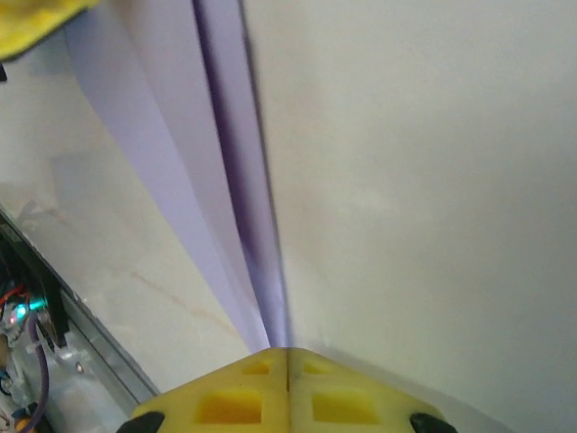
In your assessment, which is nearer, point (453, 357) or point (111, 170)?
point (453, 357)

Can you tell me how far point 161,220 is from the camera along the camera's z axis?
14.0 centimetres

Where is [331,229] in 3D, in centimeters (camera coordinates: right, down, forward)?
(0.9, 0.3, 8.5)

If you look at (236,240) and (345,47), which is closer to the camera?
(345,47)

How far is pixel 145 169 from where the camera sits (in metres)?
0.137

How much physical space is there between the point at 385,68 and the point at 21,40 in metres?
0.111

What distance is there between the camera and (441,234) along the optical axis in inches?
2.66

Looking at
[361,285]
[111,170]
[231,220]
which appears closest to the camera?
[361,285]

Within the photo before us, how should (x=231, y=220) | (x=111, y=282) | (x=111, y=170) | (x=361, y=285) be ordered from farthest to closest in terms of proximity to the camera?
(x=111, y=282), (x=111, y=170), (x=231, y=220), (x=361, y=285)

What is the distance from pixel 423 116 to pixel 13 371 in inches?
34.00

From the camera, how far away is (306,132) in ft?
0.268

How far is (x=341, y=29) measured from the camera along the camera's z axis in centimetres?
6.9

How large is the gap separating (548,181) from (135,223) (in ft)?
0.463

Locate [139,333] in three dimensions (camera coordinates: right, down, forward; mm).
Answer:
(-74, 58, 196)

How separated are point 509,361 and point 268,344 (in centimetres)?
6.6

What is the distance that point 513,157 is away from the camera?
5.7 centimetres

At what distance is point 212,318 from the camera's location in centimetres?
13.6

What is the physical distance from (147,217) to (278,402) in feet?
0.328

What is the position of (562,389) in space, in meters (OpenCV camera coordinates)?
(0.042, 0.026, 0.061)

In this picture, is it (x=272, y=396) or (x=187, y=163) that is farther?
(x=187, y=163)

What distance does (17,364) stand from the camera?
26.55 inches

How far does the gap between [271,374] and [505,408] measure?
0.042 metres

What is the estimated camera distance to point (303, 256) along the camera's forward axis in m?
0.093
